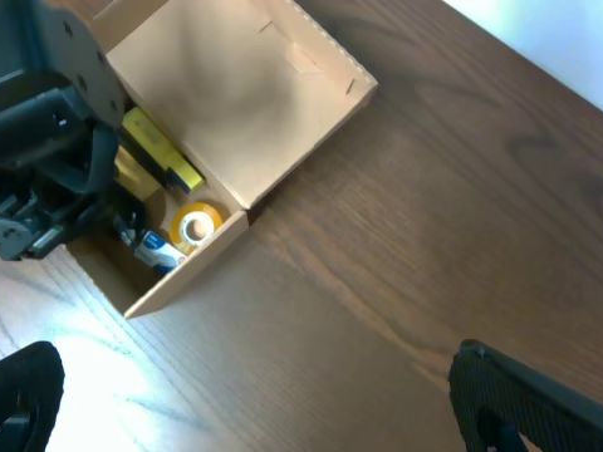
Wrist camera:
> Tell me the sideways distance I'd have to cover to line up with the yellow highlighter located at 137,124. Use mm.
118 mm left, more or less.
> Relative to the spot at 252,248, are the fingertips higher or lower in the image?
In the image, the fingertips appear lower than the spot at 252,248.
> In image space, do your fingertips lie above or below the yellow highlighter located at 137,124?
In the photo, the fingertips are below the yellow highlighter located at 137,124.
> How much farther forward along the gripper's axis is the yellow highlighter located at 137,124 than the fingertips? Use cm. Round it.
35 cm in the pointing direction.
